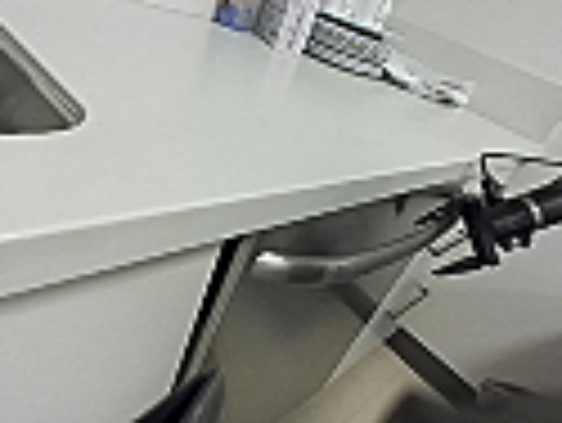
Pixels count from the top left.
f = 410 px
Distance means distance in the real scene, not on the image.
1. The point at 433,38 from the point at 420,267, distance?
approximately 70.5 centimeters
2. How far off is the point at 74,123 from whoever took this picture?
approximately 34.7 centimeters
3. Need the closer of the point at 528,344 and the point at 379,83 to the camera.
the point at 379,83
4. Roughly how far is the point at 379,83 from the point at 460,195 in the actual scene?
approximately 42.6 centimeters
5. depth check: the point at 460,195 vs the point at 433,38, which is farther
the point at 433,38
